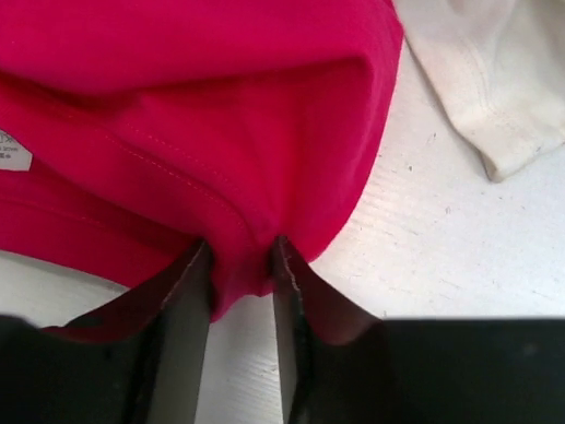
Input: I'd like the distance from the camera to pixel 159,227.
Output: It's about 15.0 centimeters away.
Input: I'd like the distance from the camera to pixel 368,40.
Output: It's about 14.8 centimeters away.
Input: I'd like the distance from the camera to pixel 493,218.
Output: It's about 18.5 centimeters away.
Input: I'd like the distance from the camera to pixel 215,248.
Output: It's about 14.1 centimeters away.
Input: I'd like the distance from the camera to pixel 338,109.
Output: It's about 15.0 centimeters away.
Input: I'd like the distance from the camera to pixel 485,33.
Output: It's about 17.3 centimeters away.
